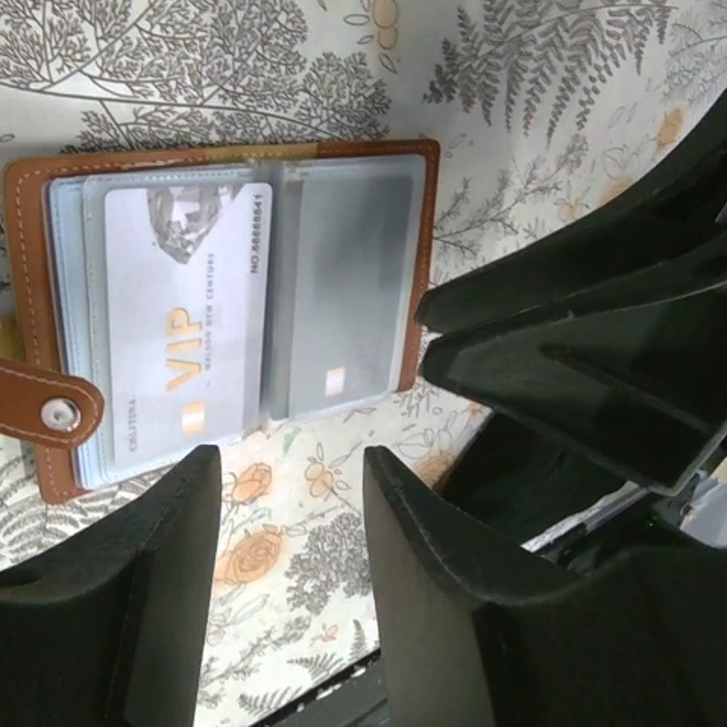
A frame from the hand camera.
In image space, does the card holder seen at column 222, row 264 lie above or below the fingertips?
Above.
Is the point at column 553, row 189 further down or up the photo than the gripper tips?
Up.
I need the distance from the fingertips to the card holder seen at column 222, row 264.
74 millimetres.
